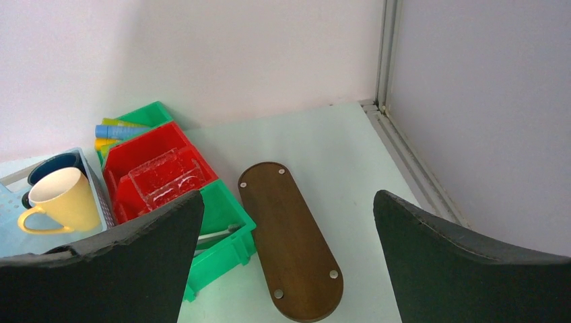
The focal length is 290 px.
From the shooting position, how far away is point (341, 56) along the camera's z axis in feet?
2.303

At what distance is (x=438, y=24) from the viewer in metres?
0.485

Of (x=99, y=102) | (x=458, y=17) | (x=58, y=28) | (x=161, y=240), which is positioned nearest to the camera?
(x=161, y=240)

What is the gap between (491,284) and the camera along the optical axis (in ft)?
0.204

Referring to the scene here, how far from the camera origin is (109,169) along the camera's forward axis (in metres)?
0.588

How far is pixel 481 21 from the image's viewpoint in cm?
38.6

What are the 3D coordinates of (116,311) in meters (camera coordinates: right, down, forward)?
(-0.046, 0.039, 0.076)

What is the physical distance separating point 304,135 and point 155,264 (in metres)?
0.585

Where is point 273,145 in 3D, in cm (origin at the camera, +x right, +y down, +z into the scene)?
(-3.3, -4.1, 65.9)

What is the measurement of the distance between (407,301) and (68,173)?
23.14 inches

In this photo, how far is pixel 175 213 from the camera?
0.377 feet

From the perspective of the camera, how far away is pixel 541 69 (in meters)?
0.314

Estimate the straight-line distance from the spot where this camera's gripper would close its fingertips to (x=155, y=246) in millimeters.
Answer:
69

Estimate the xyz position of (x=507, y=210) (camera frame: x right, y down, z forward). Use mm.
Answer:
(307, 67, 400)

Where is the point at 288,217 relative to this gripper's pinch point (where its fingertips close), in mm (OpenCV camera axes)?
(2, 74, 335)

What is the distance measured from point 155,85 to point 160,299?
68.7cm

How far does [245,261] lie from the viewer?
0.448 m

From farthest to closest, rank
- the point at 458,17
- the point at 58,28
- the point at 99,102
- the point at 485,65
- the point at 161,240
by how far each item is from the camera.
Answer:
the point at 99,102, the point at 58,28, the point at 458,17, the point at 485,65, the point at 161,240

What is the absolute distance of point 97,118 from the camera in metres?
0.723

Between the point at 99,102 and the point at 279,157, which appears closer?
the point at 279,157

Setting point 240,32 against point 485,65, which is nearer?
point 485,65

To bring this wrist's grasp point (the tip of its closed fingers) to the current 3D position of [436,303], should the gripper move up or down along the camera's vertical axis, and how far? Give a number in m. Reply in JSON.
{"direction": "down", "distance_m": 0.025}

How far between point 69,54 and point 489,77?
790mm

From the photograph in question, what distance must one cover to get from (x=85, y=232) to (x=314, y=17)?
629 mm

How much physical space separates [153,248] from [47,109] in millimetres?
815

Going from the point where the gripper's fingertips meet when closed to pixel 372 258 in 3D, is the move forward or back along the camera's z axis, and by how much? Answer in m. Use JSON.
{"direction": "forward", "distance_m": 0.280}

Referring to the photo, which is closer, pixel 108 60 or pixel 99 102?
pixel 108 60
